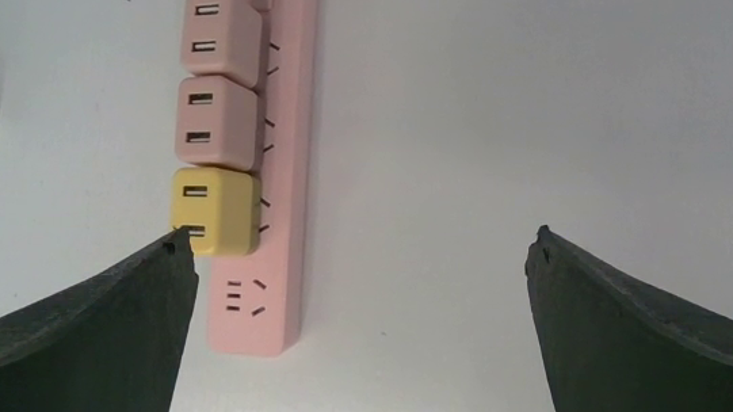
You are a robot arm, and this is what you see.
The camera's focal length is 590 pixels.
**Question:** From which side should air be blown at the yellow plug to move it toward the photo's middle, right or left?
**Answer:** Left

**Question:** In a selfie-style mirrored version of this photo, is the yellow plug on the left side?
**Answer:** No

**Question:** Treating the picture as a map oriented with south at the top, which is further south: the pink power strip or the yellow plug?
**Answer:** The yellow plug

